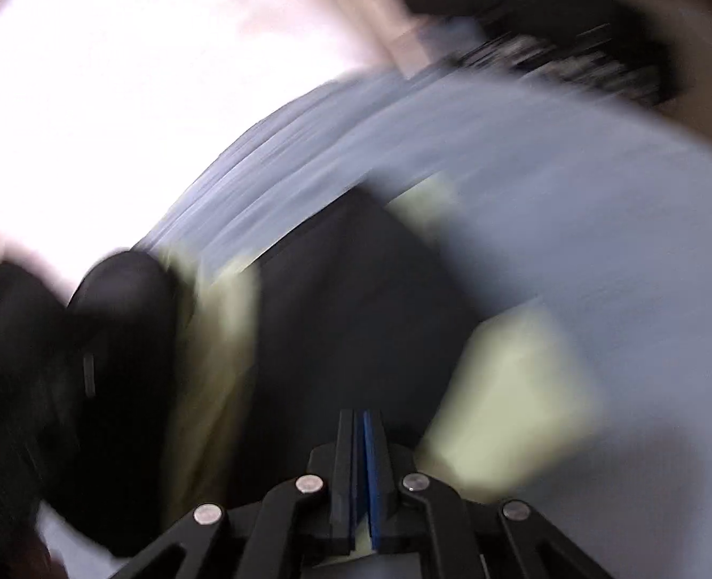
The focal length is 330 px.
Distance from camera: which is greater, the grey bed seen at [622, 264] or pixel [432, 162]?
pixel [432, 162]
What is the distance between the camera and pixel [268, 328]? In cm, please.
~24.2 centimetres
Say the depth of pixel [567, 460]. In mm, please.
~94 millimetres
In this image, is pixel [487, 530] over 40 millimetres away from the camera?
yep
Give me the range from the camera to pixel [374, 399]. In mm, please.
~159 millimetres
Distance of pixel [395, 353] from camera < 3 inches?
nope
